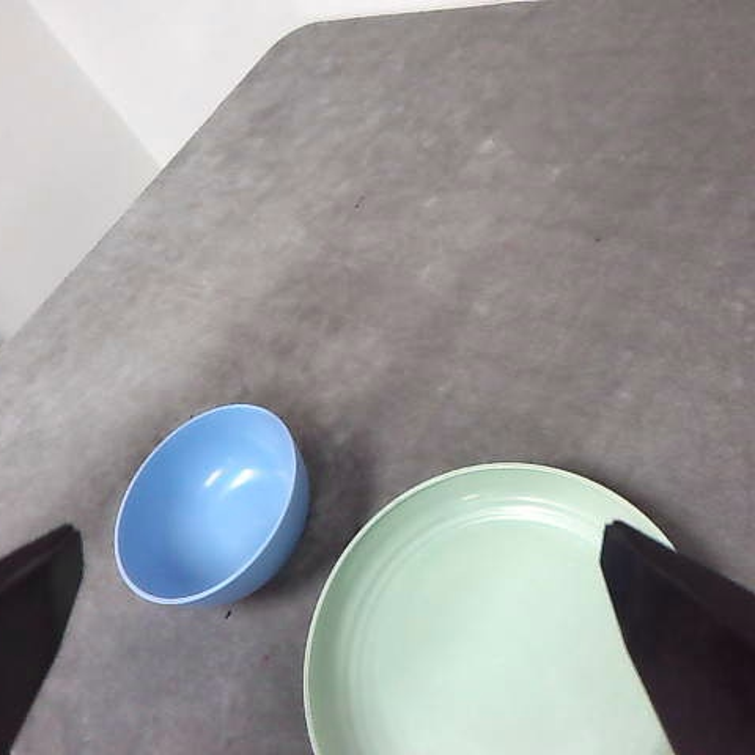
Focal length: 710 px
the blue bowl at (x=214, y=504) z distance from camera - 19.7 inches
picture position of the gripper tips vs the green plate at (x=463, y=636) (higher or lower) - higher
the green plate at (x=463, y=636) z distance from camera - 14.5 inches
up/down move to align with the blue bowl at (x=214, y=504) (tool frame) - 7.6 inches down
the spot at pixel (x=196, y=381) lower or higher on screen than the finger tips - higher
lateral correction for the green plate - right
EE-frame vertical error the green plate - 7.4 inches down
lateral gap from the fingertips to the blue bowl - 3.5 inches left
